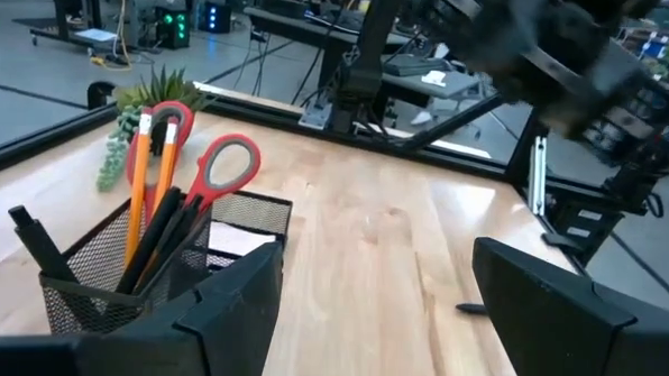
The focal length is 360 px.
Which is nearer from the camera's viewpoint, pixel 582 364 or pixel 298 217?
pixel 582 364

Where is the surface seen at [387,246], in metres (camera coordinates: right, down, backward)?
(0.065, 0.071, -0.443)

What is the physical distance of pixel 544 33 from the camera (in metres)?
0.234

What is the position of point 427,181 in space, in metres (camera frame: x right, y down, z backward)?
(0.164, -0.012, -0.640)

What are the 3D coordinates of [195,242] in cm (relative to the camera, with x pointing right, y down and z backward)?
(-9.8, 3.9, -25.9)

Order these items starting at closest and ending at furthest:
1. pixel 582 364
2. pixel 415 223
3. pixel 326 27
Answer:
pixel 582 364 < pixel 415 223 < pixel 326 27

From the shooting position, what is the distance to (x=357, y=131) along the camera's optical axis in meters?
0.729

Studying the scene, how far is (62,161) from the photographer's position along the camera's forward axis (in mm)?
457

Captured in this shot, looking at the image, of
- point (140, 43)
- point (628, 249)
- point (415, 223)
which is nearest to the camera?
point (415, 223)

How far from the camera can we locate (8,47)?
3.372m

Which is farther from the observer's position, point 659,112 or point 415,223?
point 415,223

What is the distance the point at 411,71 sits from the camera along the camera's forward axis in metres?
1.195

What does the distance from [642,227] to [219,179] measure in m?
3.413

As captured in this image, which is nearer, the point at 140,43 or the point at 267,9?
the point at 267,9

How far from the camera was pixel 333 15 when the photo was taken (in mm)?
1263

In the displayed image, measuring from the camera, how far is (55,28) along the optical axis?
383.4cm

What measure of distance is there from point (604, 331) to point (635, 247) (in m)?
3.138

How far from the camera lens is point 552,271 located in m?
0.079

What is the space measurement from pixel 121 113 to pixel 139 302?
14.99 inches

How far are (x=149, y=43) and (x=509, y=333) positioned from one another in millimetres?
5022

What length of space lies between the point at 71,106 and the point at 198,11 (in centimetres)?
315.2

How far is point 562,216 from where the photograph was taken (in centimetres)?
71.8

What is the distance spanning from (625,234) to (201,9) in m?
5.556
